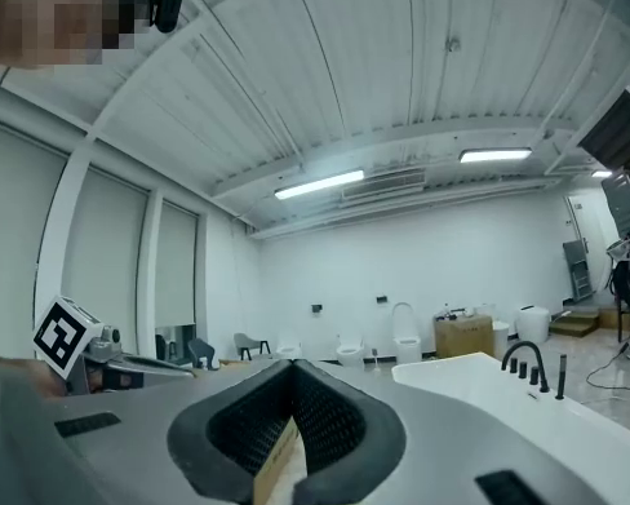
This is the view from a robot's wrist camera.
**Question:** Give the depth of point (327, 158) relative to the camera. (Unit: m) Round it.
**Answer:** 2.2 metres

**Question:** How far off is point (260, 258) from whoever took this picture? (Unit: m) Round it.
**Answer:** 4.1 metres

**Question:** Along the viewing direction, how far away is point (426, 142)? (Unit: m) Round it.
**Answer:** 2.3 metres

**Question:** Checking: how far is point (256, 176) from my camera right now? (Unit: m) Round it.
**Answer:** 2.4 metres

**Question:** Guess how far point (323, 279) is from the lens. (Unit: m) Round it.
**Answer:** 3.6 metres

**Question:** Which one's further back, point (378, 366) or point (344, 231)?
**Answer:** point (344, 231)

